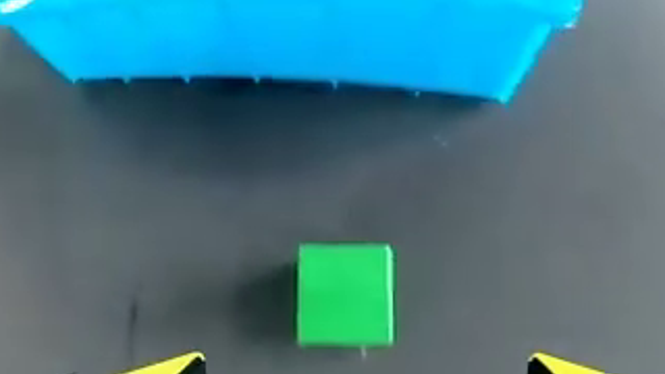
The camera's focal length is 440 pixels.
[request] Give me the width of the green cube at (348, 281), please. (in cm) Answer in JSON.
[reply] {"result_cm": 2.9}
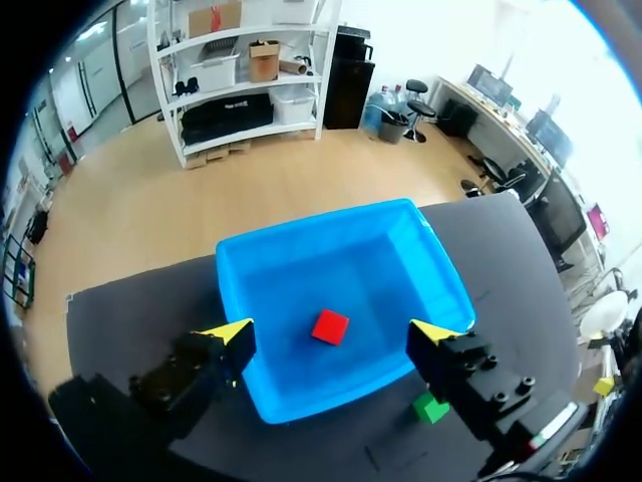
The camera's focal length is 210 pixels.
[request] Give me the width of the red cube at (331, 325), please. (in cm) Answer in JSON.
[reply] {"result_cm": 2.9}
